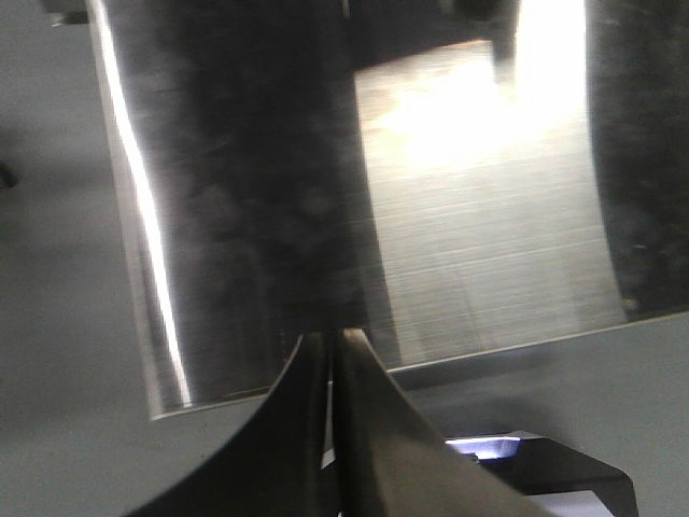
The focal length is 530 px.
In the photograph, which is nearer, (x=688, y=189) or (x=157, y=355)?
(x=157, y=355)

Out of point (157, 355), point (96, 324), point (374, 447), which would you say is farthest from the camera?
point (96, 324)

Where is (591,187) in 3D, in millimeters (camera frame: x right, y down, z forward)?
(128, -23, 265)

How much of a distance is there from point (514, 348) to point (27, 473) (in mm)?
971

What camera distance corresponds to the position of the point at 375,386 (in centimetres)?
9.1

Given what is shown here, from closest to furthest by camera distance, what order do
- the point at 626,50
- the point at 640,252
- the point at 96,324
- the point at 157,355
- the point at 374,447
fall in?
the point at 374,447 → the point at 157,355 → the point at 640,252 → the point at 626,50 → the point at 96,324

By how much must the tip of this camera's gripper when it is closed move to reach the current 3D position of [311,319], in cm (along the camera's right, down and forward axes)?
(-1.0, 0.9, 12.3)

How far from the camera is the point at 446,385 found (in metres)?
1.032

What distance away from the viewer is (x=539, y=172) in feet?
0.868

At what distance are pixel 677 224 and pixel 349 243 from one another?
0.163m

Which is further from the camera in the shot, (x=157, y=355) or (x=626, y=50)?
(x=626, y=50)

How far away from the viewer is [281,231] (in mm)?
250

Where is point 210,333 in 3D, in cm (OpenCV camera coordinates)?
(-5.5, 4.5, 24.0)

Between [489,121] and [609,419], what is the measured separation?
0.933 metres

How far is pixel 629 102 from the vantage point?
0.912 ft

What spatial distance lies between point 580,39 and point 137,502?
3.113ft

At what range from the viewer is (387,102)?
267mm

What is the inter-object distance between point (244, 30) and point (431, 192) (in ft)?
0.406

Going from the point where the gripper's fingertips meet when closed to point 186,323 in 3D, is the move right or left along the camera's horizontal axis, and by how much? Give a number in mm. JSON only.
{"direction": "left", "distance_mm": 66}

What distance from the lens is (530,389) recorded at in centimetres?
100.9

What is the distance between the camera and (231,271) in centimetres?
24.5

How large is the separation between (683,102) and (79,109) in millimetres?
1045

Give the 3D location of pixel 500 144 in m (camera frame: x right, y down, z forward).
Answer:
(0.084, -0.045, 0.266)

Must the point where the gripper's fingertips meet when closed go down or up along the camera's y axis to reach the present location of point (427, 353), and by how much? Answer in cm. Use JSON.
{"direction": "down", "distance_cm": 2.5}

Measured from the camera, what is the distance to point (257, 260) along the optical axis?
0.247 metres

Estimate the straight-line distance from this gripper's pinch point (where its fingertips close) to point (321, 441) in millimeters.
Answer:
46

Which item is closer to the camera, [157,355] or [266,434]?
[266,434]
